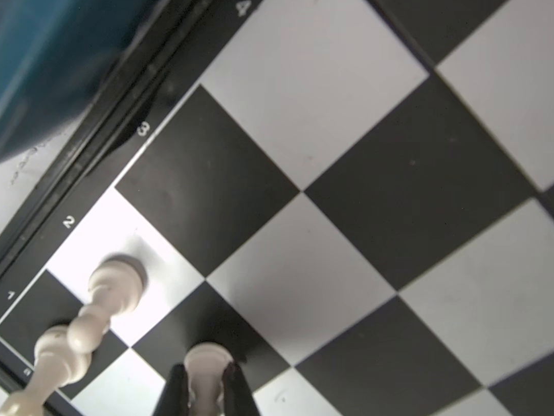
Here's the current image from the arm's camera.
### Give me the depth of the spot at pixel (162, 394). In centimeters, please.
I'd say 7.9 centimeters.

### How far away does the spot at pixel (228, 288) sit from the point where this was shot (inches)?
3.8 inches from the camera.

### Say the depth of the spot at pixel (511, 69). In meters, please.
The spot at pixel (511, 69) sits about 0.082 meters away.

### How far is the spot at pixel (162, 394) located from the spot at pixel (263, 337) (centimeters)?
Around 3.3 centimeters, point to point.

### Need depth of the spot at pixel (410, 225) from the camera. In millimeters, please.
It's 93 millimeters away.

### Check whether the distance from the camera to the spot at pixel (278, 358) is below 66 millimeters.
no

